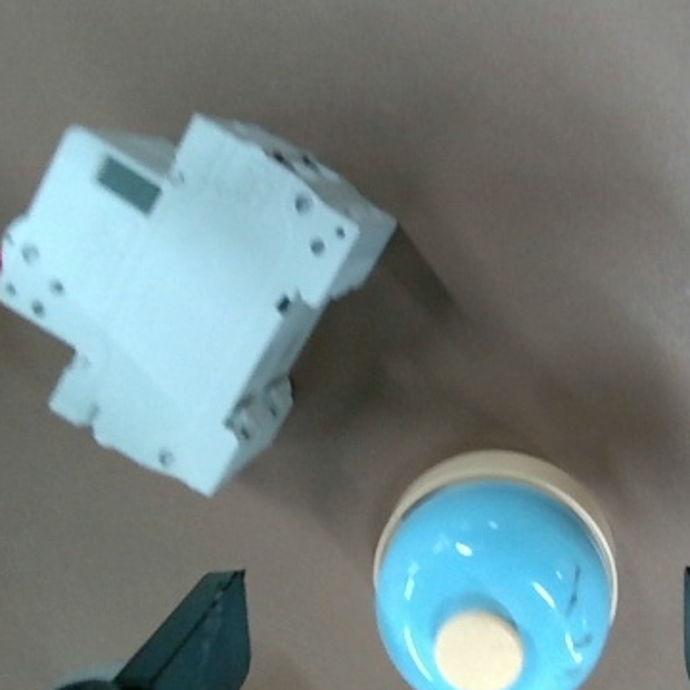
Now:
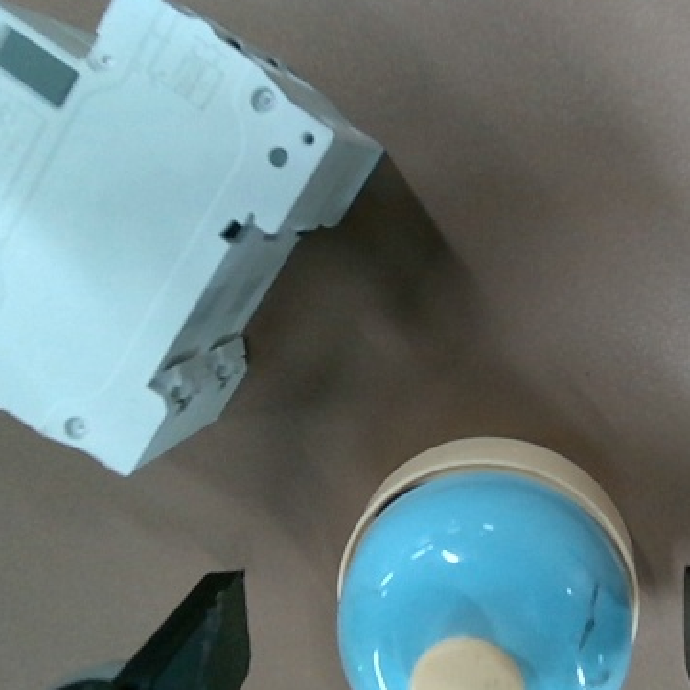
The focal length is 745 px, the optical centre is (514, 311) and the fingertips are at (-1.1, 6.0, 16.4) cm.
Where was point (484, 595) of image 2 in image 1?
[491, 579]
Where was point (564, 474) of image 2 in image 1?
[554, 479]
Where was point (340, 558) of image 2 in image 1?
[374, 552]
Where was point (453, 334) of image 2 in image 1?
[459, 363]
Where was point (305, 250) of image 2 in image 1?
[335, 305]
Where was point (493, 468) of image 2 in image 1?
[496, 477]
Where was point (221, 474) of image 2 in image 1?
[277, 484]
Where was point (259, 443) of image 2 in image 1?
[305, 459]
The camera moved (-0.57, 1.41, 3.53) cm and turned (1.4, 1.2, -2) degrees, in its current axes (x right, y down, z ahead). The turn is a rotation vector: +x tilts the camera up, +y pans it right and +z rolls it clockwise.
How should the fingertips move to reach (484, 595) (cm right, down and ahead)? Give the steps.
Match in image 1: (491, 579)
Lens distortion: small
With the camera's turn undone = (491, 579) rotated by (-1.4, -1.2, 2) degrees = (465, 599)
Parallax in x = 465 - 484 = -19 px
Pixels from centre = 465 - 514 = -49 px
Depth = (focal length * move right - pixels from centre * move ahead) / parallax = (745 * (-0.57) - (-49) * 3.53) / (-19) = (-424.65 - (-172.97)) / (-19) = -251.68 / (-19) = 13.2 cm
Right of the camera = (x - centre x) * depth / focal length = (484 - 514) * 13.2 / 745 = -0.5 cm
Down from the camera = (y - centre y) * depth / focal length = (595 - 311) * 13.2 / 745 = 5.0 cm
Offset = (right, down, depth) - fingertips = (-0.5, 5.0, 13.2) - (-1.1, 6.0, 16.4) = (0.6, -1.0, -3.2) cm
Between the fingers? maybe
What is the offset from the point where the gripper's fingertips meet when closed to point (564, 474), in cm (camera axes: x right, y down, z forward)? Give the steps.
Match in image 1: (554, 479)
Lens distortion: small
With the camera's turn undone = (554, 479) rotated by (-1.4, -1.2, 2) degrees = (532, 499)
Parallax in x = 532 - 564 = -32 px
Pixels from centre = 532 - 514 = 18 px
Depth = (focal length * move right - pixels from centre * move ahead) / parallax = (745 * (-0.57) - 18 * 3.53) / (-32) = (-424.65 - 63.54) / (-32) = -488.19 / (-32) = 15.3 cm
Right of the camera = (x - centre x) * depth / focal length = (564 - 514) * 15.3 / 745 = 1.0 cm
Down from the camera = (y - centre y) * depth / focal length = (474 - 311) * 15.3 / 745 = 3.3 cm
Offset = (right, down, depth) - fingertips = (1.0, 3.3, 15.3) - (-1.1, 6.0, 16.4) = (2.1, -2.7, -1.1) cm
Between the fingers? no
